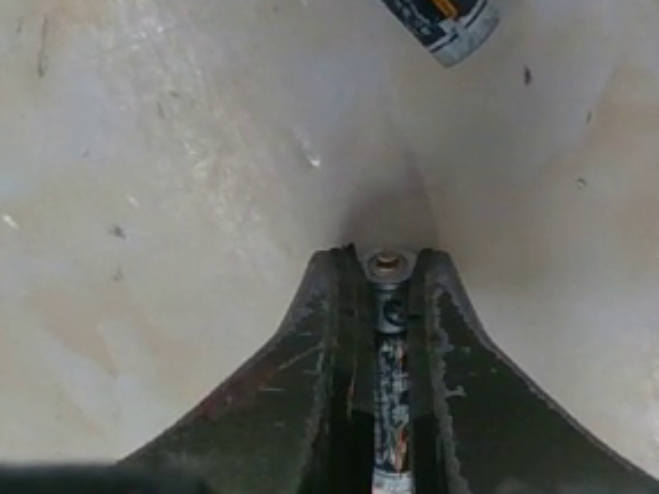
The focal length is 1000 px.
What's the camera-distance offset of pixel (113,247) beyond pixel (611,226)?
1) 0.9 inches 2) 0.5 inches
Answer: 1
What's the camera-distance offset of pixel (391,127) beyond pixel (460,373)?
1) 1.1 inches 2) 0.7 inches 3) 1.8 inches
Answer: 3
What's the camera-distance offset of pixel (102,327) beyond pixel (625,194)?
1) 0.8 inches 2) 0.5 inches 3) 1.4 inches
Answer: 3
How far are pixel (113,247) and pixel (338,417) from each other?
1) 6.6 inches 2) 3.3 inches 3) 0.8 inches 4) 1.6 inches
Answer: 2
Could you estimate how far pixel (338,417) is from the camera?
1) 17.1 inches 2) 7.8 inches 3) 3.6 inches 4) 37.4 inches
Answer: 3
Pixel (611,226) is how far from pixel (102,327)?
1) 3.4 inches 2) 6.9 inches
Answer: 1
